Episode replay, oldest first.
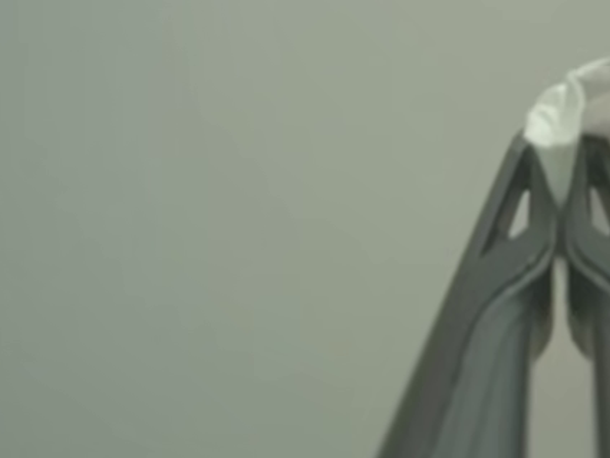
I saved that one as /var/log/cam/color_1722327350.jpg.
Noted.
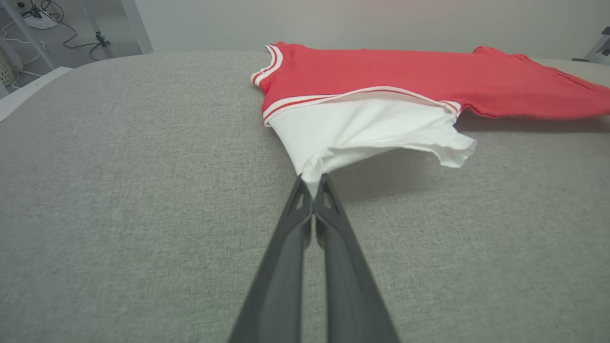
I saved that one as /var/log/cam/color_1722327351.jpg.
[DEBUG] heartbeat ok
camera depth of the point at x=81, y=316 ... 113 millimetres
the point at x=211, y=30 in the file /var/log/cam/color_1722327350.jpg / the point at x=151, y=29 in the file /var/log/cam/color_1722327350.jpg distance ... 33 millimetres
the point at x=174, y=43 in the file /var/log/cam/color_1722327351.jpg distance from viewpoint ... 459 millimetres
